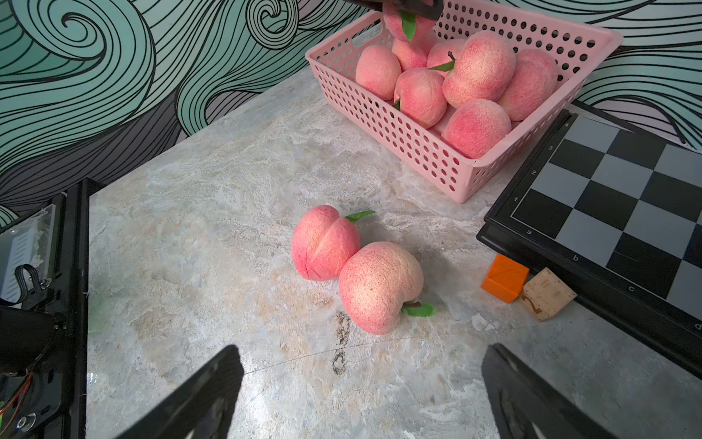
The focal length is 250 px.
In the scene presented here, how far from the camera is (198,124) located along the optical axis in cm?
54.7

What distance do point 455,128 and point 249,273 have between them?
302 mm

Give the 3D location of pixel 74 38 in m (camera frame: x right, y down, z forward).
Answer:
(-0.441, -0.258, 0.383)

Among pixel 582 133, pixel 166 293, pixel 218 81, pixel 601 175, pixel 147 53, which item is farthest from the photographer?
pixel 218 81

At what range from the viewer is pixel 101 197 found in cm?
45.8

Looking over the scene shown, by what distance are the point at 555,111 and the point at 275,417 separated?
0.44 meters

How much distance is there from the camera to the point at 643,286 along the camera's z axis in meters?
0.20

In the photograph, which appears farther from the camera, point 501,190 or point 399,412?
point 501,190

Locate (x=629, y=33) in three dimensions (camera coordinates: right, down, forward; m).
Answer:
(0.329, -0.208, 0.297)

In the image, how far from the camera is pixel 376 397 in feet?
0.74

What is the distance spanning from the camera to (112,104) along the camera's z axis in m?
0.45

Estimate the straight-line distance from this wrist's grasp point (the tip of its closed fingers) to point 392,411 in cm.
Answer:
16.9

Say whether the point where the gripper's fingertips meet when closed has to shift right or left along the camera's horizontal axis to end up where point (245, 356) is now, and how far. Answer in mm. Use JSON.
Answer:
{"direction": "left", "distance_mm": 123}

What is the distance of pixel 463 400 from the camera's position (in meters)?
0.21

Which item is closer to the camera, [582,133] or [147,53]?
[582,133]

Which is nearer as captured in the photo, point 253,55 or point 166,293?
point 166,293

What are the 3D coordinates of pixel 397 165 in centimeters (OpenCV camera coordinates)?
(5.9, -7.0, 35.8)

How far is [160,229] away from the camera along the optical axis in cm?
39.0

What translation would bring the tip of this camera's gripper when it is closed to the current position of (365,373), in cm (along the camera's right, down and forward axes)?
(0.7, 9.0, 14.2)

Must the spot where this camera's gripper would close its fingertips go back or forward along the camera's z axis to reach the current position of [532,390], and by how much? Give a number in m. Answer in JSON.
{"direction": "back", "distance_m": 0.024}

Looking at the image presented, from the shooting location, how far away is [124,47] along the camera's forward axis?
0.42 metres

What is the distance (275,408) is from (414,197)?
267 mm

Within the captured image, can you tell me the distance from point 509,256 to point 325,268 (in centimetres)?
19.3

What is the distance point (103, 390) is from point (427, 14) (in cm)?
54.8

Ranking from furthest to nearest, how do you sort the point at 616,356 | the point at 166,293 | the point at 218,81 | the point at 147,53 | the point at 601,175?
the point at 218,81
the point at 147,53
the point at 166,293
the point at 601,175
the point at 616,356

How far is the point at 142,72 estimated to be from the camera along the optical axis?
0.45 metres

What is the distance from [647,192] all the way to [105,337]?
0.62 meters
